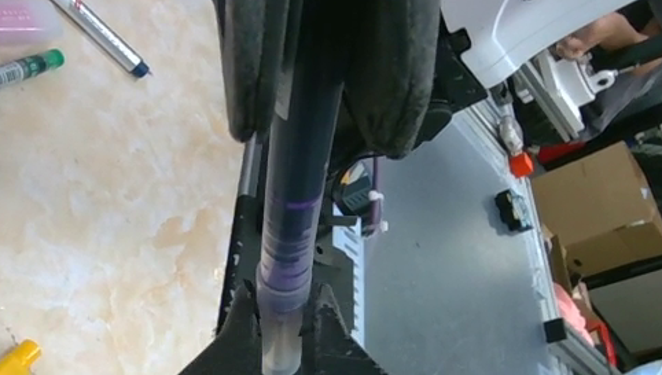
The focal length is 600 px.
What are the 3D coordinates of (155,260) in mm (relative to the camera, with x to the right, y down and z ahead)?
(-93, 38, 307)

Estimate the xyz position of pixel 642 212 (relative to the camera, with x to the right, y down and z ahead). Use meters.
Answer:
(1.864, 0.153, 3.692)

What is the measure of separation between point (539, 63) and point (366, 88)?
51.47 inches

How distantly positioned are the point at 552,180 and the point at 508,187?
11.338 ft

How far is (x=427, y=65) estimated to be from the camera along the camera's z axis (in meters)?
0.07

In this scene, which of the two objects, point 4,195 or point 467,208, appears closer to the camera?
point 4,195

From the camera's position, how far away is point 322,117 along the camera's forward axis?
0.08 metres

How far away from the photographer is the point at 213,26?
0.44 metres

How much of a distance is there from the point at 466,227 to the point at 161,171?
1.434 ft

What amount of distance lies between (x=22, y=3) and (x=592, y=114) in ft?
4.82

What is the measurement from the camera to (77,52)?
12.64 inches

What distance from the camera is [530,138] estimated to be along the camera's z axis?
144.0 centimetres

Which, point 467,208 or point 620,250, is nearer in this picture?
point 467,208

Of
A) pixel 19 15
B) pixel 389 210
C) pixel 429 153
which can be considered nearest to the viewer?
pixel 19 15

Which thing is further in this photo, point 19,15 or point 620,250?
point 620,250

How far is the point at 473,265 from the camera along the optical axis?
2.164 feet

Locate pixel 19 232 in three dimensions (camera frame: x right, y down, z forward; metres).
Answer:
(-0.137, 0.020, 0.250)

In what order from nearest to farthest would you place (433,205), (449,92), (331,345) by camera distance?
(331,345)
(449,92)
(433,205)

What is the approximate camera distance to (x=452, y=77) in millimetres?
367

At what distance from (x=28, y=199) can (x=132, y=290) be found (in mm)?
66

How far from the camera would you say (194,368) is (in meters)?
0.09

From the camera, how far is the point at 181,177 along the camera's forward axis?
350 mm

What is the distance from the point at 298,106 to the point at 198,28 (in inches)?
14.52
